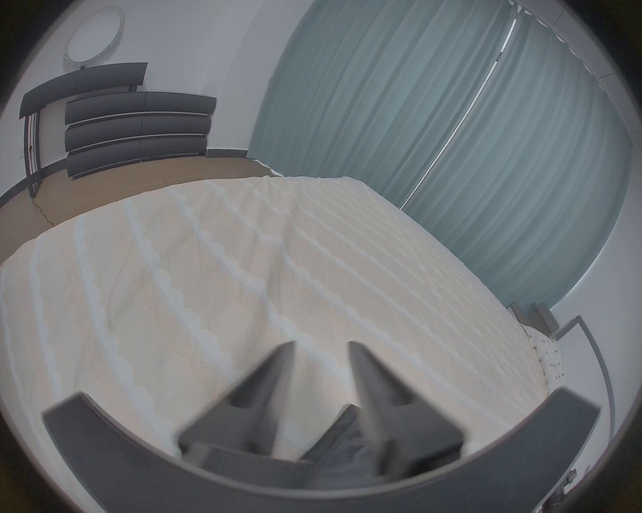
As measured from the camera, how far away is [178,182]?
3.043ft

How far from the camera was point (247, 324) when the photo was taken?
0.150 metres

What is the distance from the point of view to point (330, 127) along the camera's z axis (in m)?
1.212

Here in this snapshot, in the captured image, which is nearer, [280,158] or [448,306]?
[448,306]

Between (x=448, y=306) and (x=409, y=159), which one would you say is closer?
(x=448, y=306)

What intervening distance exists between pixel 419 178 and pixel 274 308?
4.203ft

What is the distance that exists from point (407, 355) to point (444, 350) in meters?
0.109

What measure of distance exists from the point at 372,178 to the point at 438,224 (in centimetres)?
59.7

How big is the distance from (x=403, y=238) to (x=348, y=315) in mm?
437

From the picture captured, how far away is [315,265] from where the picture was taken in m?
0.256

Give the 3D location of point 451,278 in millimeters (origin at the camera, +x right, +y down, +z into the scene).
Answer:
(463, 79, 519)

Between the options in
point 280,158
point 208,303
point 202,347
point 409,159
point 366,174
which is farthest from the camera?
point 280,158

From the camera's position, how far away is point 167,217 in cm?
18.6

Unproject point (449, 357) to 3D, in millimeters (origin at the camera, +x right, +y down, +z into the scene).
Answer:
(226, 176, 232)

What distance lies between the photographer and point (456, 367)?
0.722ft

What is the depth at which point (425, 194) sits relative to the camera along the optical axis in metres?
1.073

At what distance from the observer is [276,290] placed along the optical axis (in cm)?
19.4

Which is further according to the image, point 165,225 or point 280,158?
point 280,158

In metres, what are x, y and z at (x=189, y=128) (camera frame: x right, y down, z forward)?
(-1.057, -1.033, 0.994)

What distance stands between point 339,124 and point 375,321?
1.474 meters

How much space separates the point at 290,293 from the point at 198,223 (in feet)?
0.527

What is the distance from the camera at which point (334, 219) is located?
406 mm

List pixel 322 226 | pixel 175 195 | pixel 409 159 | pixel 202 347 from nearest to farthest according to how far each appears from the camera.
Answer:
1. pixel 202 347
2. pixel 175 195
3. pixel 322 226
4. pixel 409 159
